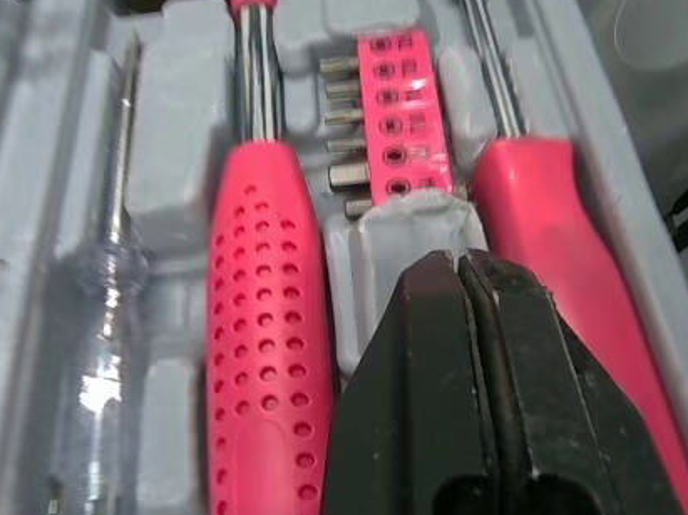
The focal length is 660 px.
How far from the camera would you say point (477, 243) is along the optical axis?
118 mm

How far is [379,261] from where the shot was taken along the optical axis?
0.387 ft

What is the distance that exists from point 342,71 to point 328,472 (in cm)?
10.4

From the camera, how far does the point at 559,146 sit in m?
0.121

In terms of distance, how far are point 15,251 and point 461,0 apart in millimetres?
112

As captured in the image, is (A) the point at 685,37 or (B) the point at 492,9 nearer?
(B) the point at 492,9

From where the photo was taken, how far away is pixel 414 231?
0.120 m

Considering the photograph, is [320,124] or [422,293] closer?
[422,293]

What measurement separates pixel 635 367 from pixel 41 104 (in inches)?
4.96

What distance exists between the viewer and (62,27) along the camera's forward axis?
0.507ft

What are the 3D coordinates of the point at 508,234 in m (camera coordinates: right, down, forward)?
(0.029, -0.004, 0.114)

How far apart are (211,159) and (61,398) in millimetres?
52

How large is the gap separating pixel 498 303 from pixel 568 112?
6.8cm

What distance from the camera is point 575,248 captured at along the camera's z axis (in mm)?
109

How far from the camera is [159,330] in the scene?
5.03 inches

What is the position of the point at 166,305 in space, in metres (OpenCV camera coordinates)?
(-0.033, 0.009, 0.131)

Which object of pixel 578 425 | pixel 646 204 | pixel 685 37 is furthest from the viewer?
pixel 685 37

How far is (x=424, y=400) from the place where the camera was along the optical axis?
0.063 meters

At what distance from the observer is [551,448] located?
0.191 feet

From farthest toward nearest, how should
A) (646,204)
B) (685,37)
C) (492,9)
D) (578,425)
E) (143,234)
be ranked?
(685,37)
(492,9)
(143,234)
(646,204)
(578,425)

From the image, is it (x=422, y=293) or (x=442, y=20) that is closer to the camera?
(x=422, y=293)

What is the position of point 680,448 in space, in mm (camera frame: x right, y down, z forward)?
(48, 28, 94)

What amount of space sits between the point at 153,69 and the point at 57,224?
4.1 cm
